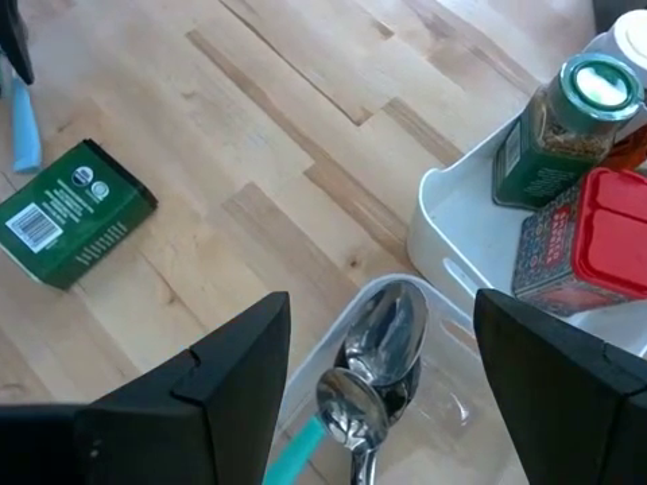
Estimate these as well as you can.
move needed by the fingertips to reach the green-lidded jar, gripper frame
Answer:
0.102 metres to the right, 0.022 metres up, 0.146 metres forward.
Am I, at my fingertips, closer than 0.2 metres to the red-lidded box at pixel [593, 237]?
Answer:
Yes.
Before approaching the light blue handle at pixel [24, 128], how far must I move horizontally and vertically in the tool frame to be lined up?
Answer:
0.239 metres to the left, 0.022 metres up.
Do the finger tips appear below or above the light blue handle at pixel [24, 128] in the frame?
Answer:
Below.
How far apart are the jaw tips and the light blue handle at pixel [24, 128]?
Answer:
0.322 metres.
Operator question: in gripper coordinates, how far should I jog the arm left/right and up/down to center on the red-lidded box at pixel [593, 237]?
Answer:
0.112 metres to the right, 0.021 metres down.
